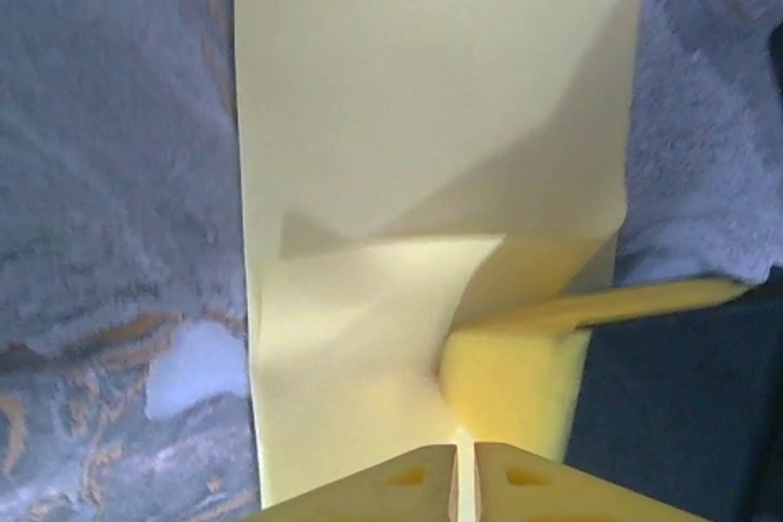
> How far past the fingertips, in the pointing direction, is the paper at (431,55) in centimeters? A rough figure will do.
6 cm
